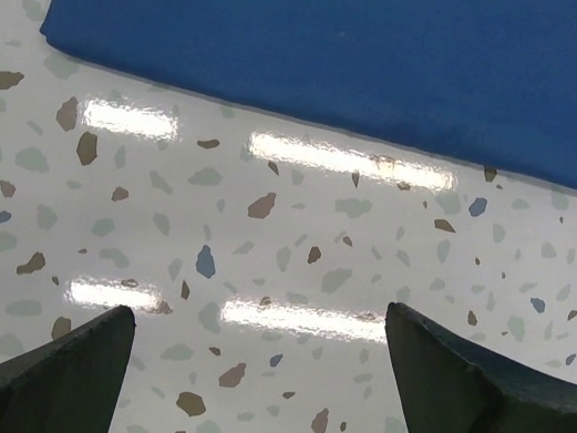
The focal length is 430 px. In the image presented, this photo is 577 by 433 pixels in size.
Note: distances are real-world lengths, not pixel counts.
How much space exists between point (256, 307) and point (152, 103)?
149mm

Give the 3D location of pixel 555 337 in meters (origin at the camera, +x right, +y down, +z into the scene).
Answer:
(0.210, 0.095, 0.334)

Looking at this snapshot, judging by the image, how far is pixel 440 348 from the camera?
0.328 feet

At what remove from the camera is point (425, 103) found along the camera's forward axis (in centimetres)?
29.9

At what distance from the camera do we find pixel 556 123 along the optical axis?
0.318 metres

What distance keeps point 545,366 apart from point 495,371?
0.308m

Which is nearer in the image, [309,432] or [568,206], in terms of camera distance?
[309,432]

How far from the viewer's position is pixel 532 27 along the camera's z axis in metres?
0.312

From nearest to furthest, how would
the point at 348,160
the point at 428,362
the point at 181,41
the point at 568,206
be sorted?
1. the point at 428,362
2. the point at 181,41
3. the point at 348,160
4. the point at 568,206

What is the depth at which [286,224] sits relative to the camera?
0.959 ft

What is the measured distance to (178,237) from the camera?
11.07 inches

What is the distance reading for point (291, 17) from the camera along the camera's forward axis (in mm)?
281

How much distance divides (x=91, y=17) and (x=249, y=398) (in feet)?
0.867

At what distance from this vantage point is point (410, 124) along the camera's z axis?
0.298 metres

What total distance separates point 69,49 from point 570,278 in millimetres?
388

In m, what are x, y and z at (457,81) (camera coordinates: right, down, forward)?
(0.117, -0.093, 0.303)

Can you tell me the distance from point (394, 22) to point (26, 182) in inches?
10.16

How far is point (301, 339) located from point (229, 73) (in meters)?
0.183

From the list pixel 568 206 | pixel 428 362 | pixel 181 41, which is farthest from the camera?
pixel 568 206

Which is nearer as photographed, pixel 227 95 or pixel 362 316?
pixel 227 95

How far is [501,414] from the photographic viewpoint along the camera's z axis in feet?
0.237

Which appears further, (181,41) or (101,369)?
(181,41)

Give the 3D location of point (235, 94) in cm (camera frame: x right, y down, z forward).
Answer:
(-3.4, -7.7, 27.8)
